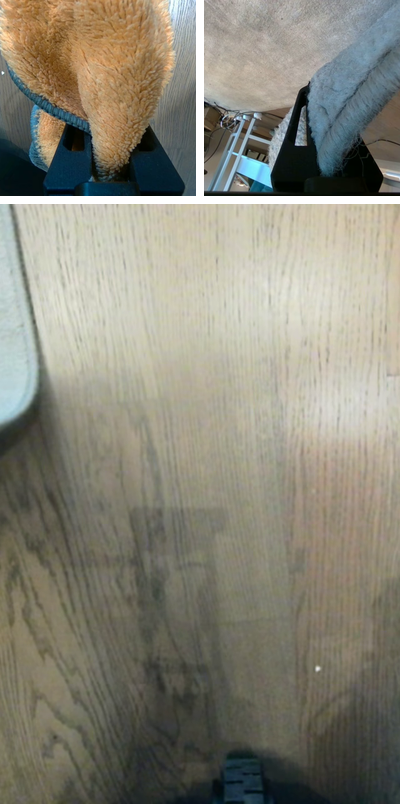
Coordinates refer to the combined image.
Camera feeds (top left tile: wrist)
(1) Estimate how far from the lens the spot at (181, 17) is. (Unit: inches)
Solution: Around 14.9 inches
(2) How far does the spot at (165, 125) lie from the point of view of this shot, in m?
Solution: Around 0.483 metres
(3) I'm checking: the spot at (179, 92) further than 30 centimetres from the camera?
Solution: Yes
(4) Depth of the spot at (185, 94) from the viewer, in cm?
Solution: Around 44.7 centimetres
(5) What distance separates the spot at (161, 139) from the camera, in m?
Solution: Around 0.503 metres
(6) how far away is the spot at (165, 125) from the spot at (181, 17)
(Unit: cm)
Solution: Around 25.4 centimetres
